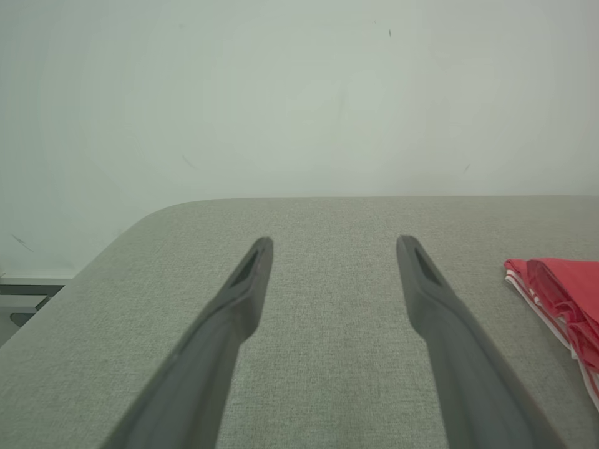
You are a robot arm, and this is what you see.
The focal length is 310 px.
lens-to-point at 513,252 distance (cm): 31
sensor-to-point at 555,96 distance (cm): 53
more remote of the point at 338,145 and the point at 12,197: point at 12,197
Euclidean distance the point at 338,145 to the point at 69,345 (cm): 50
range to the point at 422,317 (cm): 8
the point at 587,405 z-depth (cm): 18
estimated depth of the point at 69,345 (cm): 28
